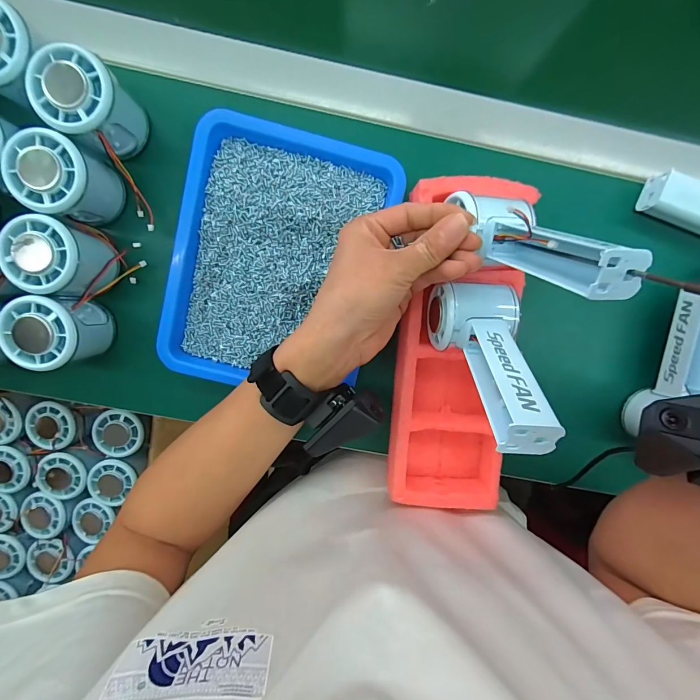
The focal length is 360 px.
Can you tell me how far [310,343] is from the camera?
23.7cm

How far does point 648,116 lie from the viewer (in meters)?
1.183

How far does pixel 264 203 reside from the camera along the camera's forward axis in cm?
30.1

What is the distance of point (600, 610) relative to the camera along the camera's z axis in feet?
0.727

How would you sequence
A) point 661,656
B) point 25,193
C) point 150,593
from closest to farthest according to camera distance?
point 661,656 → point 150,593 → point 25,193

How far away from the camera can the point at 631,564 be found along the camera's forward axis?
25.9cm

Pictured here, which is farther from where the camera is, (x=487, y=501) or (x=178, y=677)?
(x=487, y=501)

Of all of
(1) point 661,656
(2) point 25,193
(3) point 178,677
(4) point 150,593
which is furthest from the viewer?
(2) point 25,193

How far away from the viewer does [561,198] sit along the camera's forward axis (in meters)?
0.346

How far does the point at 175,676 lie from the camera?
0.524 ft

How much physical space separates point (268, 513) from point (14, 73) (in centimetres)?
36.5

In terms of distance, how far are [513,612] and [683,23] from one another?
1541 millimetres

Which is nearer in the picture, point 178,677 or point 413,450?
point 178,677

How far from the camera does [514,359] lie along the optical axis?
23.4 cm

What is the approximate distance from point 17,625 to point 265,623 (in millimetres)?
144

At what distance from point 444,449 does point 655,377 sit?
209 millimetres

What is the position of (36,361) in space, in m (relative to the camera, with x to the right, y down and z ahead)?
(-0.239, 0.008, 0.271)

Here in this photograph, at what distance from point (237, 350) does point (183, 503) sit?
0.425ft

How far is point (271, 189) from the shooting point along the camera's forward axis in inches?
11.78

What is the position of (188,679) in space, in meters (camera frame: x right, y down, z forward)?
(-0.072, 0.147, 0.159)

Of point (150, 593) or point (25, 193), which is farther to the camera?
point (25, 193)

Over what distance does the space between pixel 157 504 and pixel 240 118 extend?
0.312 metres

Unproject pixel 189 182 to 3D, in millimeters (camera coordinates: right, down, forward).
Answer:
(-130, -136, 288)
